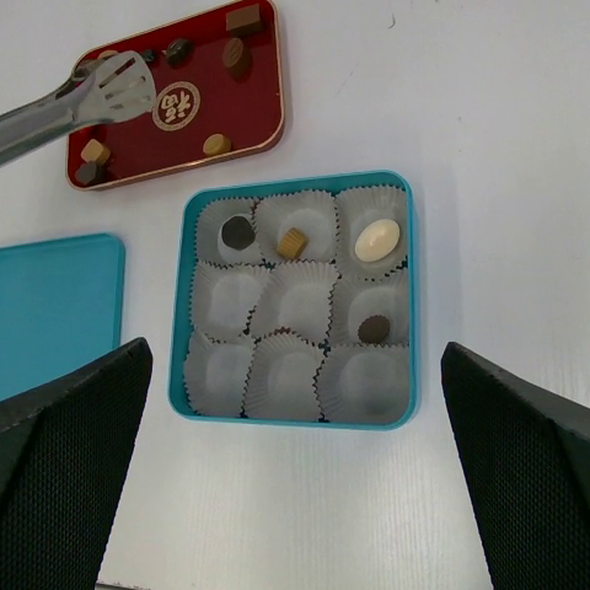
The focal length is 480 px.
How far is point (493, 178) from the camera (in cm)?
37.8
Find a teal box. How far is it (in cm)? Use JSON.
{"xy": [338, 183], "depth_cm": 37.7}
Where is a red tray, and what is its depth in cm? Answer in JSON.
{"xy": [157, 144], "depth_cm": 48.4}
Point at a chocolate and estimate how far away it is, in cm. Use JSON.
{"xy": [236, 230], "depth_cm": 42.0}
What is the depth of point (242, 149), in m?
0.451
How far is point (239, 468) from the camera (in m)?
0.393
